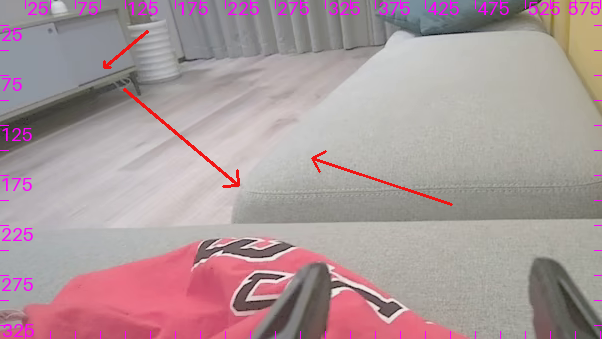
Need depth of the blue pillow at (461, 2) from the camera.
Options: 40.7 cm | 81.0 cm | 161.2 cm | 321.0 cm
161.2 cm
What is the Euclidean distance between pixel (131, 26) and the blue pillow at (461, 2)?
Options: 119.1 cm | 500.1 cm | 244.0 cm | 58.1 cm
244.0 cm
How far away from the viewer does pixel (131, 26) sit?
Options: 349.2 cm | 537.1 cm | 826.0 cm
349.2 cm
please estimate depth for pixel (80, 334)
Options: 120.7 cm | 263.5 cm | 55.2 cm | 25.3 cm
25.3 cm
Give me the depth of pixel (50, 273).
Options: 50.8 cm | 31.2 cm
50.8 cm
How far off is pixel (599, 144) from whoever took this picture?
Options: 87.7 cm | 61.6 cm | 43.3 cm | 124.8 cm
61.6 cm
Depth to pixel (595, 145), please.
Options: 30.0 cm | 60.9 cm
60.9 cm
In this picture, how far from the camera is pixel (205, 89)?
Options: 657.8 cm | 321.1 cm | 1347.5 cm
321.1 cm
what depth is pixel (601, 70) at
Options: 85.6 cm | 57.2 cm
85.6 cm
